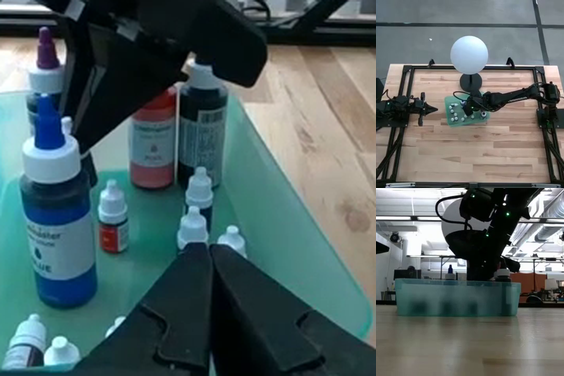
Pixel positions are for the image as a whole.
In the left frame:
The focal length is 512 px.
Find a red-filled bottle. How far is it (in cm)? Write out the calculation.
Location: (153, 148)
Edge pixels: (129, 138), (175, 138)
Size in pixels = 175 - 129 = 46 px
Actual size: about 3.4 cm
Depth = focal length * actual size / size in pixels = 512 * 3.4 / 46 = 37.8 cm
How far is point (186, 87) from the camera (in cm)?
37.4
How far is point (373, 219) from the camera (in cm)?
36.3
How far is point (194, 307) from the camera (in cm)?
7.5
